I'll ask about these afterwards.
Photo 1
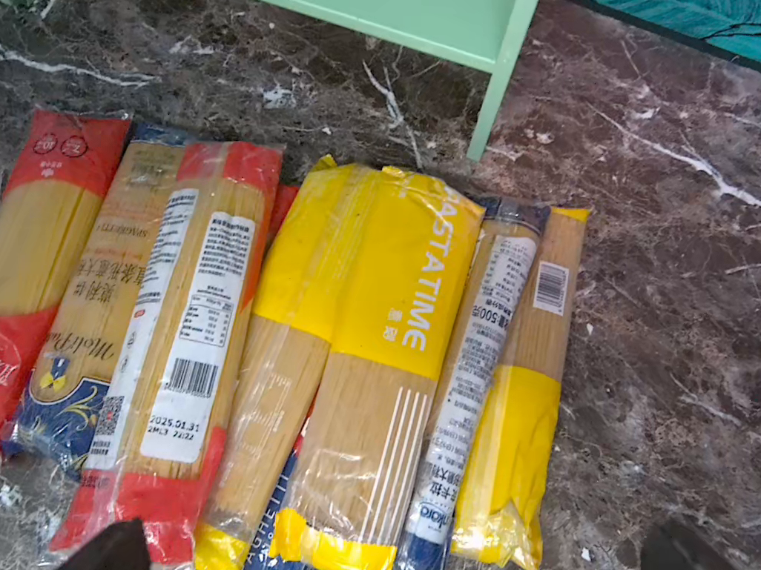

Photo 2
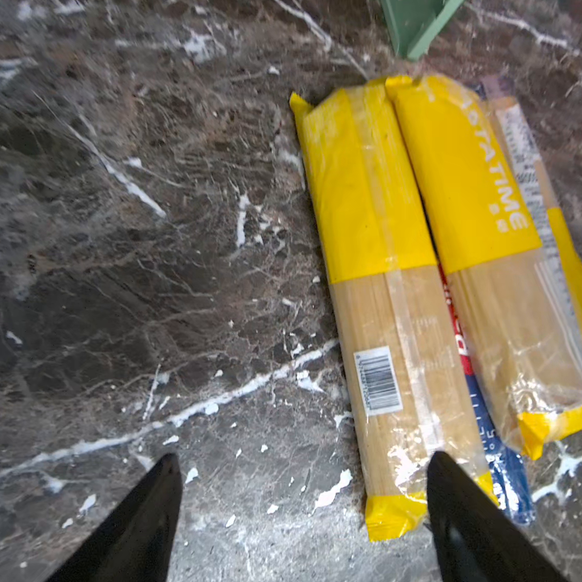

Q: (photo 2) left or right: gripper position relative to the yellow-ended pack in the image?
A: Left.
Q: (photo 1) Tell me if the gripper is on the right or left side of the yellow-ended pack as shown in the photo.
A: Left.
